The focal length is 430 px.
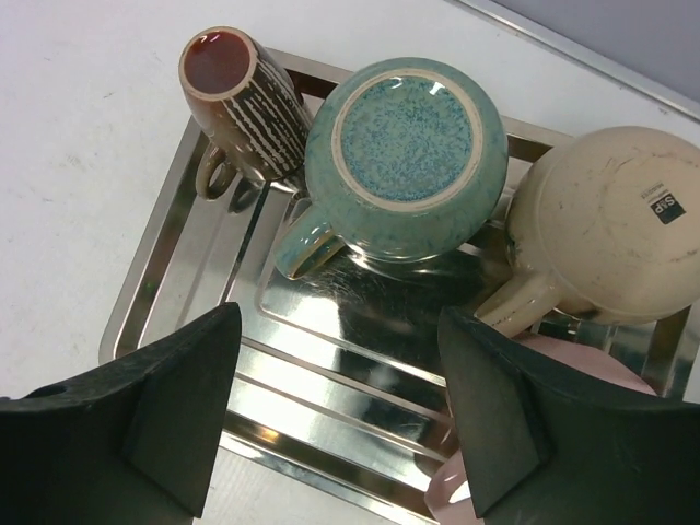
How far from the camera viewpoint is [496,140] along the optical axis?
7.93 inches

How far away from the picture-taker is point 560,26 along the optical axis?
30.9cm

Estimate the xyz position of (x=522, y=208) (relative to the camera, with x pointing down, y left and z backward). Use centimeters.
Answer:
(-2.7, -8.9, -21.8)

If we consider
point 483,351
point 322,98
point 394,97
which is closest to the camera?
point 483,351

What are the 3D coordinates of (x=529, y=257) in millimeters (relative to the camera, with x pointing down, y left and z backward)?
(-2, -89, -210)

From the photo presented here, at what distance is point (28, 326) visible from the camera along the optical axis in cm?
30.1

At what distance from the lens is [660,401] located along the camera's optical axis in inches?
2.71

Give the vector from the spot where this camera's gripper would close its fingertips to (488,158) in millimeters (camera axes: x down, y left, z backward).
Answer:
(-66, -68, -49)

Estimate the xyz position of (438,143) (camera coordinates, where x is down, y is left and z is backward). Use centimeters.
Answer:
(-5.5, -4.3, -20.3)

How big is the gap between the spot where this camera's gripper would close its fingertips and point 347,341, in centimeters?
13.2

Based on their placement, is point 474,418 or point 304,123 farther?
point 304,123

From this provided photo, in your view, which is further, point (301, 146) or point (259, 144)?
point (301, 146)

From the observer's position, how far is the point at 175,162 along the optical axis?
0.296m

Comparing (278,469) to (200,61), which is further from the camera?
(278,469)

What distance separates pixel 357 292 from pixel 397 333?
0.036 metres

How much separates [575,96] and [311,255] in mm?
208

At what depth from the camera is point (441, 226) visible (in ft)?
0.659

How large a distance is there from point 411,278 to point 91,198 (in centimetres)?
23.6

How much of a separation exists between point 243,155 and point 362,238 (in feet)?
0.319

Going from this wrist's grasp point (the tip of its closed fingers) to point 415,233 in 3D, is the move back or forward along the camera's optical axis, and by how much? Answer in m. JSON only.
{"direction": "forward", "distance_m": 0.053}

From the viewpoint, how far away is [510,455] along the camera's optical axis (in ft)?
0.284

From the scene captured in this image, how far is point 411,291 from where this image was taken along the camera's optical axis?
276mm

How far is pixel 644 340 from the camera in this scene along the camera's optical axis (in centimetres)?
25.9

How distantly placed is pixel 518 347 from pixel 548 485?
0.036 m

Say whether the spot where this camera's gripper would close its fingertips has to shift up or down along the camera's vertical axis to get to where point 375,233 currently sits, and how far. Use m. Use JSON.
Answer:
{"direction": "up", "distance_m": 0.032}

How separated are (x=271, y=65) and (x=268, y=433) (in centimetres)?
21.9

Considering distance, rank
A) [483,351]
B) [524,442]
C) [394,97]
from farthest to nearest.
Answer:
[394,97] → [483,351] → [524,442]
